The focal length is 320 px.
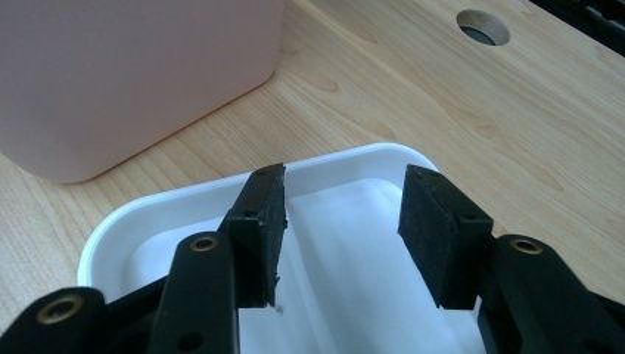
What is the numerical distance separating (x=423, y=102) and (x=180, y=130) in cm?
16.0

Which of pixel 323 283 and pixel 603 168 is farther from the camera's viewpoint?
pixel 603 168

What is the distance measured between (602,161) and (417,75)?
0.140 m

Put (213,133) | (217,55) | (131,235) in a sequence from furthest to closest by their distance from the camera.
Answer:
(213,133) > (217,55) > (131,235)

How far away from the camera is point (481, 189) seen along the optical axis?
19.4cm

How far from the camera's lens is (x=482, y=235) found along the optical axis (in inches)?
2.80

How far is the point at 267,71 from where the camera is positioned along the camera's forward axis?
0.200 meters

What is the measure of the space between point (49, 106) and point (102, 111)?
1.9 centimetres

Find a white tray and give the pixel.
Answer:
(183,199)

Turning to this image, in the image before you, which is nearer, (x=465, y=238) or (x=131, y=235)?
(x=465, y=238)

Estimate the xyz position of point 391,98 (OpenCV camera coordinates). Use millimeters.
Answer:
(55, -54, 220)

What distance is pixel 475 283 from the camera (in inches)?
2.97

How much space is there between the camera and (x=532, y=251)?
0.066m

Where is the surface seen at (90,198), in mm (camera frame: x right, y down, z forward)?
(-108, 11, 155)

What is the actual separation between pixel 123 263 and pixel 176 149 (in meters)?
0.064

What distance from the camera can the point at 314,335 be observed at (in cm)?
14.0

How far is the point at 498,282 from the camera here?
0.212 feet

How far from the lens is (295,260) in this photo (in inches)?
6.13
